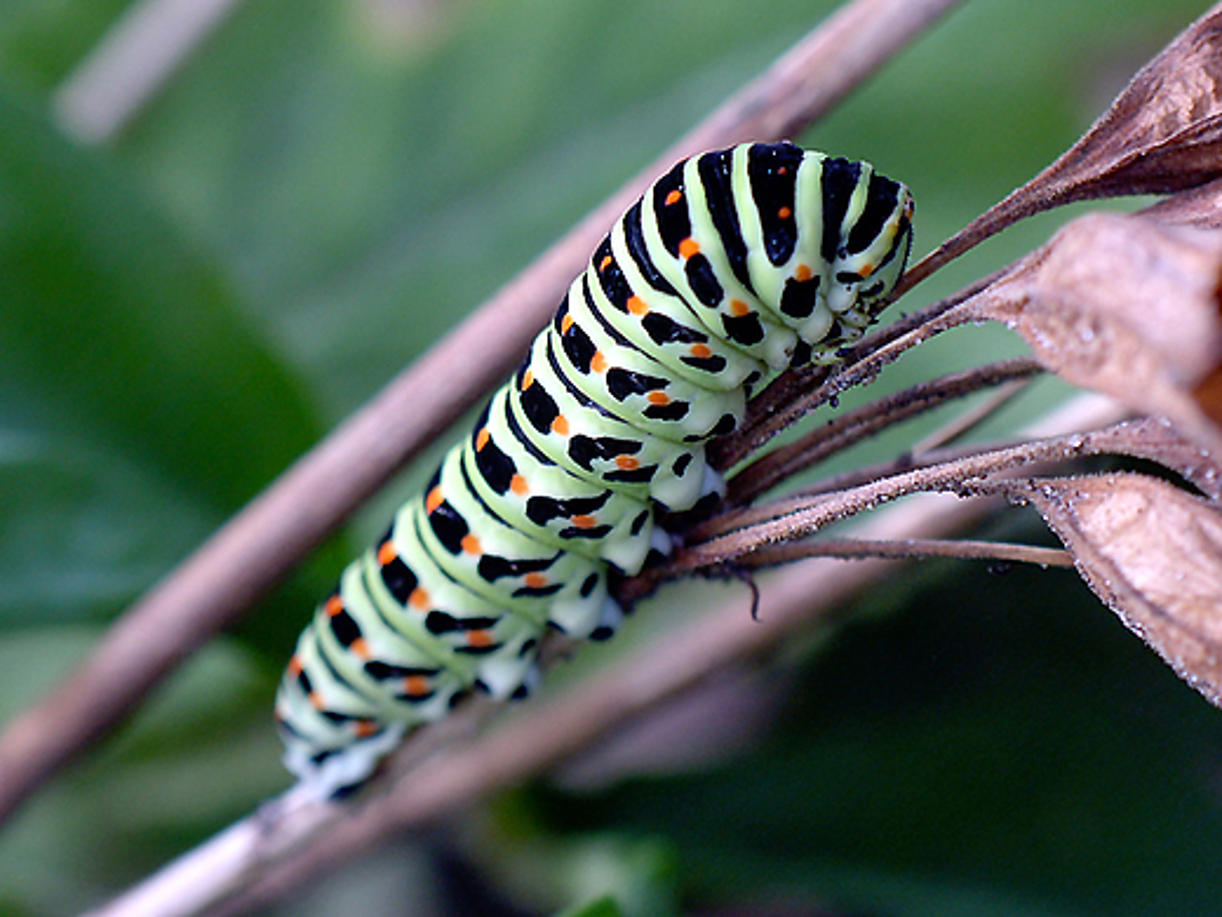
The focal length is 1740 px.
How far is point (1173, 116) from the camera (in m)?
0.07
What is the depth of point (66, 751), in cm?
11.4
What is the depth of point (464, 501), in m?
0.10
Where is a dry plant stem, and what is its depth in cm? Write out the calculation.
Pixel: (877, 492)
Endpoints: (647, 577), (1150, 422)
Apparent size = sqrt((1150 - 647)**2 + (577 - 422)**2) = 526 px
True size ~ 2.4 cm
Distance from the camera = focal length * true size / apparent size = 1740 * 2.4 / 526 = 7.9 cm
